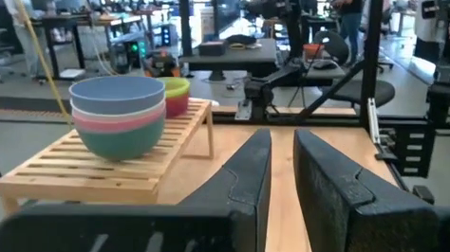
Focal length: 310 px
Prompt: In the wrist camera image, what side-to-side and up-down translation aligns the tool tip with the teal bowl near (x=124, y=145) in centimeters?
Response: Left 21.8 cm / down 18.8 cm

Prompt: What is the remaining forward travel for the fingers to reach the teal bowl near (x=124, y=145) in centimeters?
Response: Around 32.4 cm

